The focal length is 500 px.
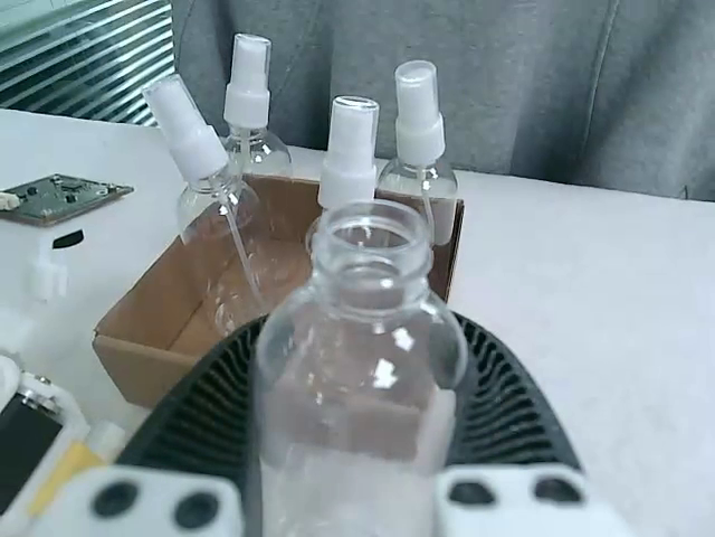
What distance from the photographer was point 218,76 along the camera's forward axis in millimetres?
501

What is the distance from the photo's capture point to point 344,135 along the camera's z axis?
184mm

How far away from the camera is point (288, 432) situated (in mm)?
107

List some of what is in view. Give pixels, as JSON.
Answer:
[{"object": "uncapped bottle", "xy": [369, 270]}]

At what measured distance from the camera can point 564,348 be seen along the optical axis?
1.024ft

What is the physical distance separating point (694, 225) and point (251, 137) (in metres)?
0.354

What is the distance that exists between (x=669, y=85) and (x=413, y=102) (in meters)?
0.251

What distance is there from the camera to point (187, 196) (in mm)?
230

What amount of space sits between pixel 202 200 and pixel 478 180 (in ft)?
1.005

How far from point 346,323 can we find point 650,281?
320mm

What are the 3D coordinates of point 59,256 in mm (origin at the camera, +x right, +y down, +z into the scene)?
(-237, -9, 391)

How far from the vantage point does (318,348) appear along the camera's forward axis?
112 mm

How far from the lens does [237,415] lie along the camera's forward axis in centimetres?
9.8

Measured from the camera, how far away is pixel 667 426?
0.268m

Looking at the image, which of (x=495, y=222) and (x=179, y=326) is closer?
(x=179, y=326)

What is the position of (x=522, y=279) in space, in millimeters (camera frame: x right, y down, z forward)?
(113, 7, 365)

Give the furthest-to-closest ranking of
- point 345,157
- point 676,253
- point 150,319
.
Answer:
1. point 676,253
2. point 150,319
3. point 345,157

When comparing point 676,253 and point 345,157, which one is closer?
point 345,157
